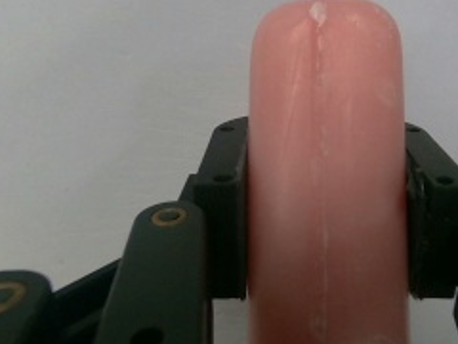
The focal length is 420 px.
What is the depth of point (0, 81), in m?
0.128
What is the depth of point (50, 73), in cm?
12.8
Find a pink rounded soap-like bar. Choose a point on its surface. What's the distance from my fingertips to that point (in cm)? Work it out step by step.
Where the fingertips would meet: pixel (308, 144), depth ≈ 10.8 cm
Pink rounded soap-like bar: pixel (327, 258), depth ≈ 7.4 cm
Ahead = object depth - fingertip depth = 7.4 - 10.8 = -3.4 cm
Right of the fingertips ≈ 0.2 cm
Down from the fingertips ≈ 2.2 cm
Distance = √(ahead² + right² + down²) = √((-3.4)² + 0.2² + 2.2²) = 4.1 cm
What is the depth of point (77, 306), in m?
0.068
